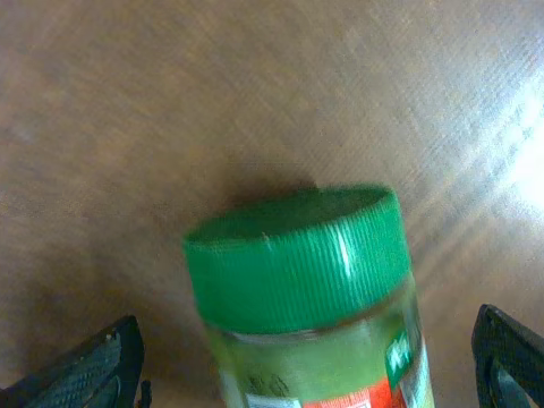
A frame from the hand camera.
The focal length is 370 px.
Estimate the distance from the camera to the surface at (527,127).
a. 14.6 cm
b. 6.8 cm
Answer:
a.
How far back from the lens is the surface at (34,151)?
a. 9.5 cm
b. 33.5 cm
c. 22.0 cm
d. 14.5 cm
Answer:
d.
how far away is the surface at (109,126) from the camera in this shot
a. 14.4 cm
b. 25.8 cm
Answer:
a.
